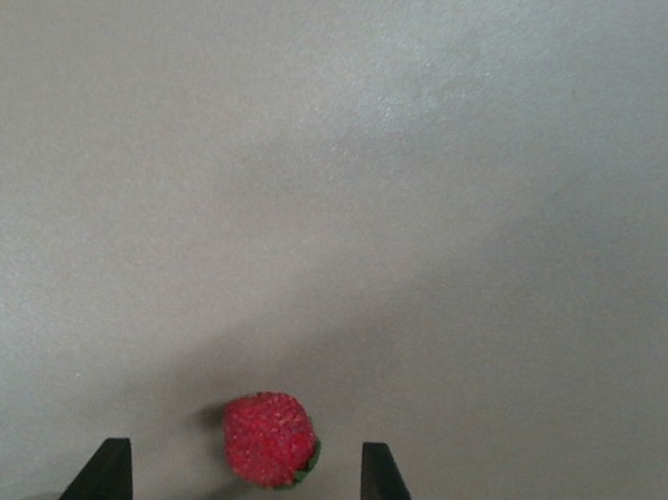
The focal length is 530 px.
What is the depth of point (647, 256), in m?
0.202
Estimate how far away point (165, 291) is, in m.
0.183
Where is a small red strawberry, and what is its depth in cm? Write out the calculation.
Location: (272, 443)
Endpoints: (271, 392), (271, 487)
Size in pixels = 487 - 392 = 95 px
Physical size ≈ 3.1 cm
Distance = focal length * physical size / size in pixels = 530 * 3.1 / 95 = 17.3 cm
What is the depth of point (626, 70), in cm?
19.5
